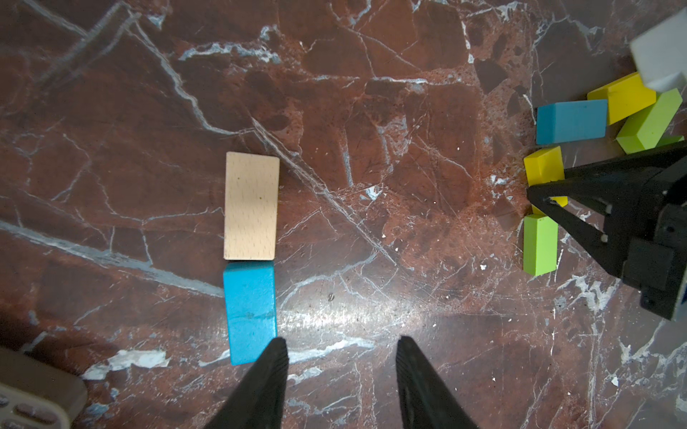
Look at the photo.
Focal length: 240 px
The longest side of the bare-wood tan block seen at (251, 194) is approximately 59 mm.
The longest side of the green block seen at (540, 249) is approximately 51 mm.
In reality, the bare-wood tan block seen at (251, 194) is 29 mm wide.
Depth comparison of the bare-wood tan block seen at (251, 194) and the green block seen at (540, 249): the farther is the green block.
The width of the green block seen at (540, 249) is 28 mm.
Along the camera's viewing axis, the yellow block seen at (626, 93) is 209 mm out.
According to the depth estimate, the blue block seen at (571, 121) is 197 mm from the camera.
